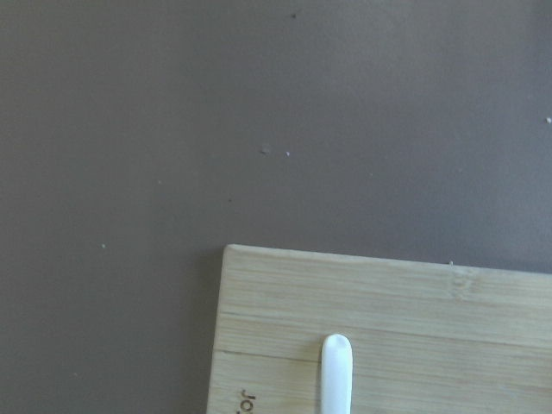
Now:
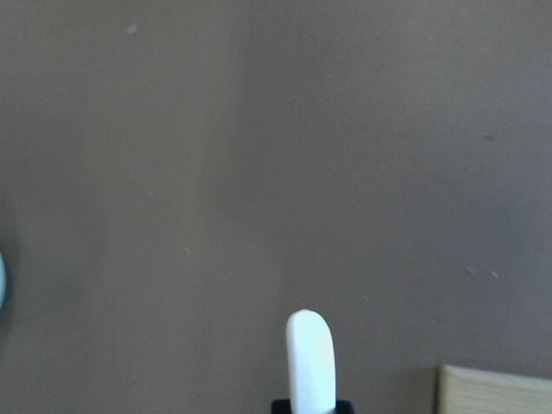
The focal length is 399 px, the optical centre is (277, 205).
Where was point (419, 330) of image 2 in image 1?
[211, 211]
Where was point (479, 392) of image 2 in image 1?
[255, 265]
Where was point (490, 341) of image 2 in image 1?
[278, 219]
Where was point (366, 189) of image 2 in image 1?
[165, 66]
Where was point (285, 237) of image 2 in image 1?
[78, 118]
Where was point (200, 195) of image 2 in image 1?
out of view
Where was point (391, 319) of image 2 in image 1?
[183, 201]
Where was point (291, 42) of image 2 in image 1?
out of view
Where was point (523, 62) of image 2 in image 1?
out of view
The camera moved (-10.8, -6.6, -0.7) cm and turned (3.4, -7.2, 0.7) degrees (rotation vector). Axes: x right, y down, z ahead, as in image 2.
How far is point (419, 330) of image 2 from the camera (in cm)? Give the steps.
In image 1: (211, 211)
Lens distortion: small
Corrected for the turn = (211, 211) rotated by (-3.4, 7.2, -0.7) degrees = (262, 235)
Shift in x = 262 - 419 = -157 px
Pixels from centre = 262 - 277 = -15 px
Depth = (focal length × move right - pixels from centre × move ahead) / shift = (399 × (-10.8) - (-15) × (-0.7)) / (-157) = (-4309.2 - 10.5) / (-157) = -4319.7 / (-157) = 27.5 cm
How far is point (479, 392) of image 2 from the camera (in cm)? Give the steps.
In image 1: (255, 265)
Lens distortion: small
Corrected for the turn = (255, 265) rotated by (-3.4, 7.2, -0.7) degrees = (306, 290)
Shift in x = 306 - 479 = -173 px
Pixels from centre = 306 - 277 = 29 px
Depth = (focal length × move right - pixels from centre × move ahead) / shift = (399 × (-10.8) - 29 × (-0.7)) / (-173) = (-4309.2 - (-20.3)) / (-173) = -4288.9 / (-173) = 24.8 cm
